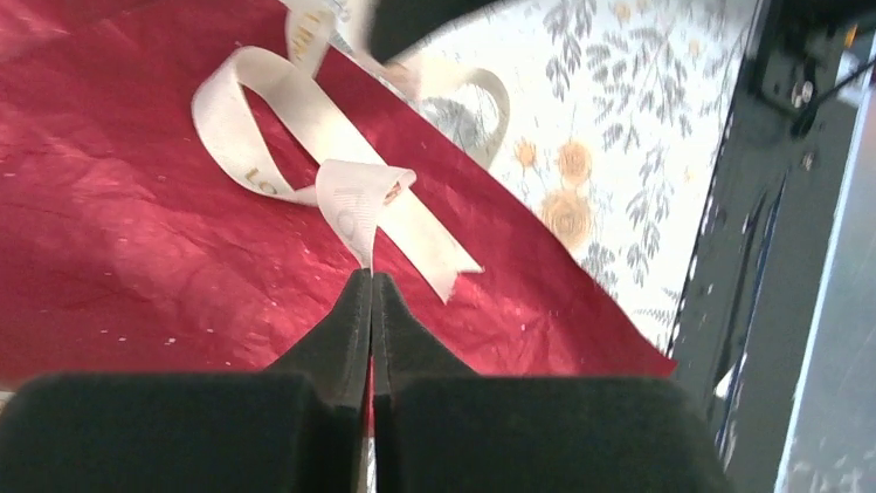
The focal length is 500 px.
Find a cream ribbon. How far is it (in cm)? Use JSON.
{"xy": [360, 194], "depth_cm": 15.7}
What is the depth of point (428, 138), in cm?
27.1
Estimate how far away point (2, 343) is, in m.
0.190
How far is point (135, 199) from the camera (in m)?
0.202
